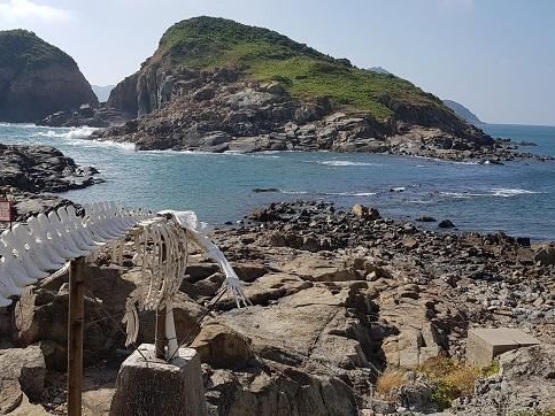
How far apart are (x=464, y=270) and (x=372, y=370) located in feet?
48.8

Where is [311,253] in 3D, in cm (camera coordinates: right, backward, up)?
(121, -2388, -160)

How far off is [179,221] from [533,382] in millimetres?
6466

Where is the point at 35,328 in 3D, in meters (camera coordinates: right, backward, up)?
(-3.17, -8.68, -1.57)

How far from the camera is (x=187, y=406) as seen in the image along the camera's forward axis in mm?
6400

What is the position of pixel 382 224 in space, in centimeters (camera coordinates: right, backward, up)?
(508, -3320, -81)

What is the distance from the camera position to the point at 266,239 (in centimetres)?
2630

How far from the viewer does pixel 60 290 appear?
929cm

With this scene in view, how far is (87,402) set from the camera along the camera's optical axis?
7.66 meters

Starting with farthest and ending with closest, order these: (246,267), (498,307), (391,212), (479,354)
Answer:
1. (391,212)
2. (498,307)
3. (246,267)
4. (479,354)

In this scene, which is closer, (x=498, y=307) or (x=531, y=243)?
(x=498, y=307)

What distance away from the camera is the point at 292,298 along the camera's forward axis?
13505 mm

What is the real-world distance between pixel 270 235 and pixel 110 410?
66.4ft

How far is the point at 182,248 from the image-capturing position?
6.96 metres

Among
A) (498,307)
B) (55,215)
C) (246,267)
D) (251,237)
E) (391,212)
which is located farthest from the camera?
(391,212)

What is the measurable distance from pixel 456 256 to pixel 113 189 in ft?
86.4

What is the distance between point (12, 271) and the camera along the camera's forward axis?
183 inches

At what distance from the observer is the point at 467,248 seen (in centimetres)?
2820

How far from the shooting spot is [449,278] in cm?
2239

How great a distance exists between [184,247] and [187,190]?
39.4m

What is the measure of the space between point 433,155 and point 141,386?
234 feet

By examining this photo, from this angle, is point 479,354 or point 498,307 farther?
point 498,307

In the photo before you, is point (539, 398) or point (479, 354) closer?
point (539, 398)
